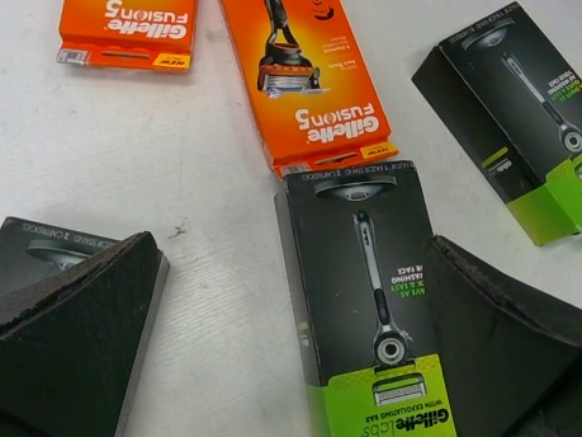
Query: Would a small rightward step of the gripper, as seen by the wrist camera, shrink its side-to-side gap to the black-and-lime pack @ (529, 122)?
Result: Yes
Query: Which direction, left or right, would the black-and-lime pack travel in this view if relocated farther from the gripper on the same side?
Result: Right
